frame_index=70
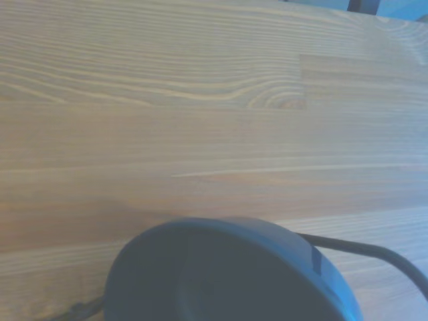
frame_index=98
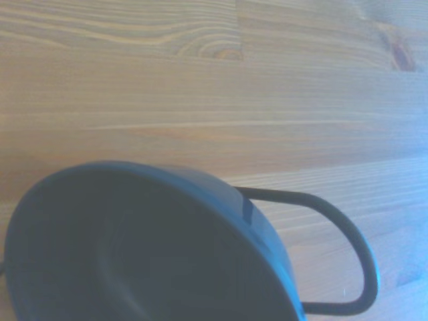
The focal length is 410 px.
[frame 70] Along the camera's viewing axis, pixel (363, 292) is 30 cm out.
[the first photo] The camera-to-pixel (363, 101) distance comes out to 34 cm.
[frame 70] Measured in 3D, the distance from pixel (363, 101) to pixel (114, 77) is 20 cm.
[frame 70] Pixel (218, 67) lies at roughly 29 cm from the camera.
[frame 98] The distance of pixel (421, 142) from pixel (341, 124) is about 10 cm.
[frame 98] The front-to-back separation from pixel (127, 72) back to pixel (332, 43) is 9 cm.
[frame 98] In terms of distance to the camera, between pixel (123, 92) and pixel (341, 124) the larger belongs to pixel (341, 124).
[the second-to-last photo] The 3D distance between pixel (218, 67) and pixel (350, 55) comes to 12 cm.
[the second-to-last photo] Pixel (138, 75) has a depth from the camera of 27 cm.
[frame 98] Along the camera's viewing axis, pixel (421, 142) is 38 cm out.
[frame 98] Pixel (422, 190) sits 37 cm from the camera.
